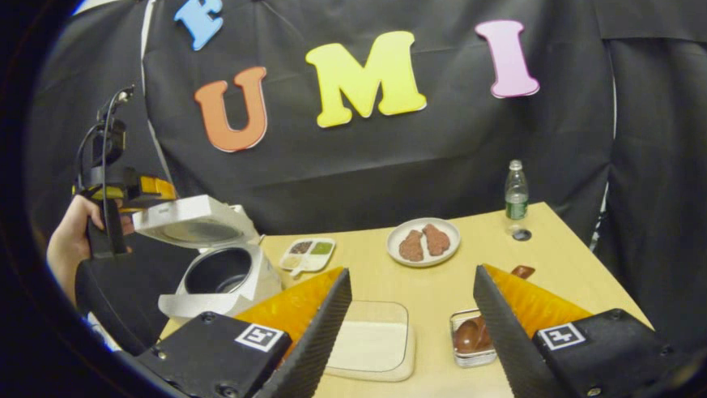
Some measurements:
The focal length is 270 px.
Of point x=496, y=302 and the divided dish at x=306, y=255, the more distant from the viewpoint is the divided dish at x=306, y=255.
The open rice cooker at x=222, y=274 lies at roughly 0.595 metres from the camera.
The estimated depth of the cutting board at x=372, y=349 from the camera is 0.400 metres.
